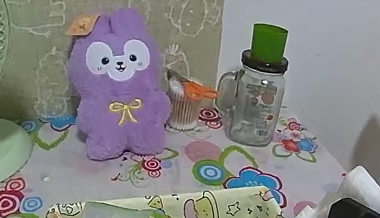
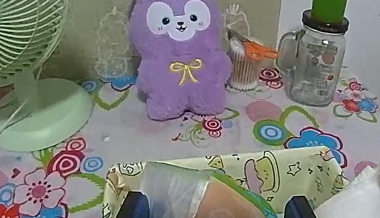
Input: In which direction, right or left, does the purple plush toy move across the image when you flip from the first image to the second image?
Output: right
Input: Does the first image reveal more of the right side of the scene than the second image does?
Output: yes
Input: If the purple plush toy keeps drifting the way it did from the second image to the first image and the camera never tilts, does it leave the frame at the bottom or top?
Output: bottom
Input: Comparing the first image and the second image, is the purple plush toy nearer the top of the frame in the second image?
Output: yes
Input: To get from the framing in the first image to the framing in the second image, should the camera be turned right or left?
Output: left
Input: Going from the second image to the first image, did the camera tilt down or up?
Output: up
